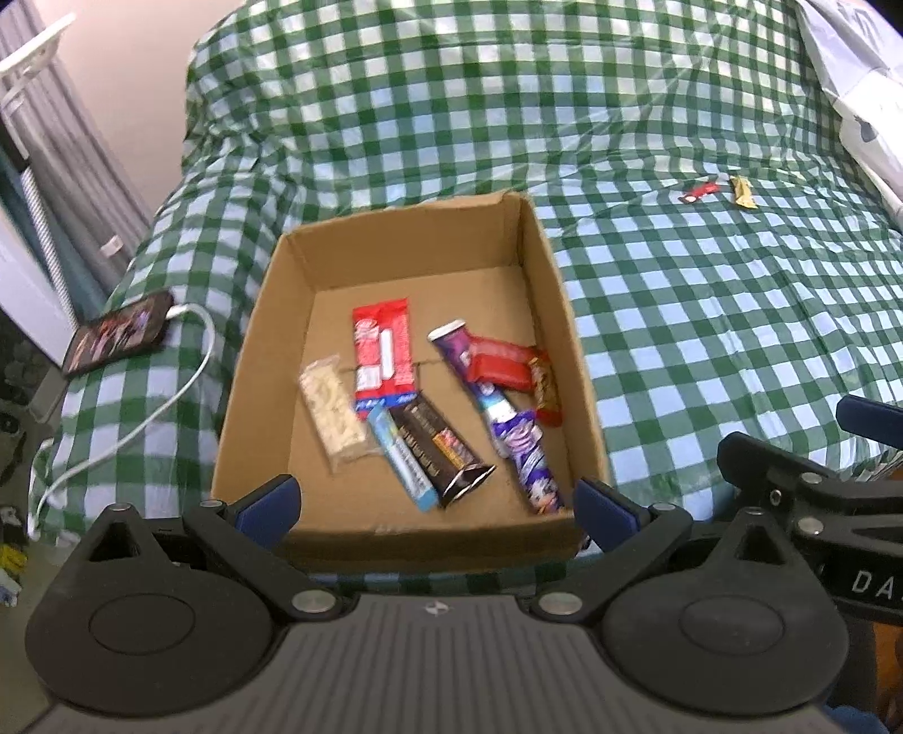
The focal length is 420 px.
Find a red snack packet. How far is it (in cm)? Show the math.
Pixel: (381, 324)
Endpoints: (356, 361), (411, 356)
Span in the image = √((411 - 356)² + (361 - 356)²) = 55 px
Physical span ≈ 5.6 cm
Depth = focal length × physical span / span in the image = 420 × 5.6 / 55 = 42.8 cm
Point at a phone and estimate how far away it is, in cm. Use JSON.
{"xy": [133, 330], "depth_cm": 33.4}
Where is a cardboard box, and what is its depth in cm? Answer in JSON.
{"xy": [472, 258], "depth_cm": 47.6}
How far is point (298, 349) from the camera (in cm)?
44.8
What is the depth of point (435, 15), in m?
0.470
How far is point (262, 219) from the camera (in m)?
0.539
